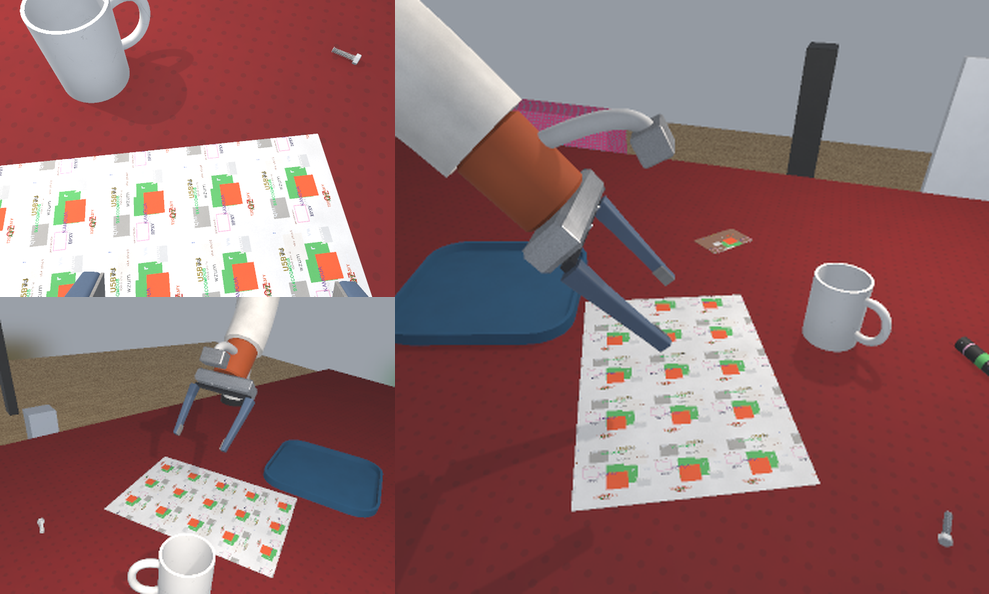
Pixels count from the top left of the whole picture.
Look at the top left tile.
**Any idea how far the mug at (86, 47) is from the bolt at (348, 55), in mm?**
~250 millimetres

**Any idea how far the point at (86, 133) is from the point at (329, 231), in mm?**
~220 millimetres

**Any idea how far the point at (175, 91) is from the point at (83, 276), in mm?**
~214 millimetres

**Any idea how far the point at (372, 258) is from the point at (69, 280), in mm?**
~224 millimetres

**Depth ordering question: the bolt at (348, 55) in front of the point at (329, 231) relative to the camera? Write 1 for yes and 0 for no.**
0

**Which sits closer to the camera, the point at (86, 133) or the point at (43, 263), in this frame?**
the point at (43, 263)

